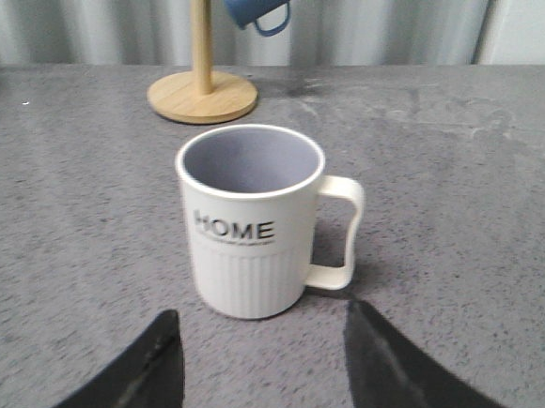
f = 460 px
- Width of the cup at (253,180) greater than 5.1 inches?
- no
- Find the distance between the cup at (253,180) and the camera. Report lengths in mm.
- roughly 316 millimetres
